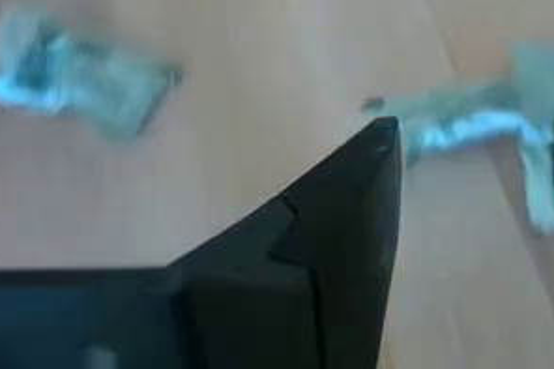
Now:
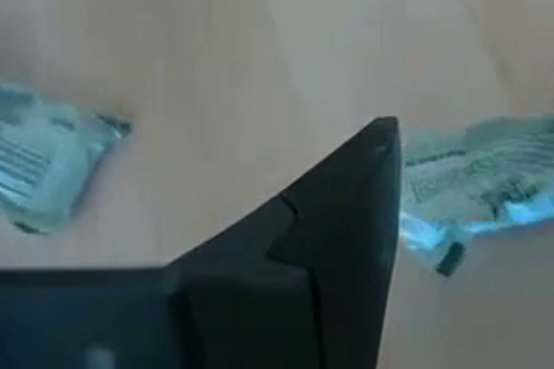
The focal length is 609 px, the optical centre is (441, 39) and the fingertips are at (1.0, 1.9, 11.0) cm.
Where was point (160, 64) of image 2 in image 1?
[206, 32]
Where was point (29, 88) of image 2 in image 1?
[111, 40]
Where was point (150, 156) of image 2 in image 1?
[198, 97]
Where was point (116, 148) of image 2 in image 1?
[170, 90]
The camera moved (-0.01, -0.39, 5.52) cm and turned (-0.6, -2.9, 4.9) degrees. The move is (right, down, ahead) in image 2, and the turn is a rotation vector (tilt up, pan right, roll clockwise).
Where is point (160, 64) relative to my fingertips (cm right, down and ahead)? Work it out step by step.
In image 1: (206, 32)
Lens distortion: small
With the camera's turn undone = (206, 32) rotated by (0.6, 2.9, -4.9) degrees = (241, 44)
Parallax in x = 241 − 160 = 81 px
Pixels from centre = 241 − 441 = -200 px
Depth = (focal length × move right − pixels from centre × move ahead) ÷ parallax = (609 × (-0.01) − (-200) × 5.52) ÷ 81 = (-6.09 − (-1104)) ÷ 81 = 1097.91 ÷ 81 = 13.6 cm
Right of the camera = (x − centre x) × depth ÷ focal length = (160 − 441) × 13.6 ÷ 609 = -6.3 cm
Down from the camera = (y − centre y) × depth ÷ focal length = (64 − 39) × 13.6 ÷ 609 = 0.6 cm
From the fingertips = (right, down, depth) − fingertips = (-6.3, 0.6, 13.6) − (1.0, 1.9, 11.0) = (-7.3, -1.3, 2.6) cm
If I closed now, would that point be between the fingertips? no
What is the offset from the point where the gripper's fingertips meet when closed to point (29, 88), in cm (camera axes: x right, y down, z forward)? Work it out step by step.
In image 1: (111, 40)
Lens distortion: small
With the camera's turn undone = (111, 40) rotated by (0.6, 2.9, -4.9) degrees = (151, 60)
Parallax in x = 151 − 29 = 122 px
Pixels from centre = 151 − 441 = -290 px
Depth = (focal length × move right − pixels from centre × move ahead) ÷ parallax = (609 × (-0.01) − (-290) × 5.52) ÷ 122 = (-6.09 − (-1600.8)) ÷ 122 = 1594.71 ÷ 122 = 13.1 cm
Right of the camera = (x − centre x) × depth ÷ focal length = (29 − 441) × 13.1 ÷ 609 = -8.9 cm
Down from the camera = (y − centre y) × depth ÷ focal length = (88 − 39) × 13.1 ÷ 609 = 1.1 cm
From the fingertips = (right, down, depth) − fingertips = (-8.9, 1.1, 13.1) − (1.0, 1.9, 11.0) = (-9.9, -0.8, 2.1) cm
If I closed now, would that point be between the fingertips? no
